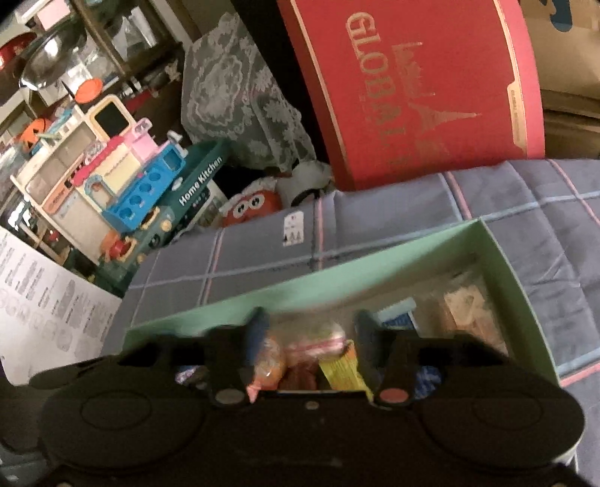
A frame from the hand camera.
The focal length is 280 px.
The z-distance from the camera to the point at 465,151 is 0.323 m.
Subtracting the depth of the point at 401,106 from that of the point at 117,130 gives 0.323 m.
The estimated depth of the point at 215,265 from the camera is 0.361 m.
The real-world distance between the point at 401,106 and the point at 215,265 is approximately 0.331 m.
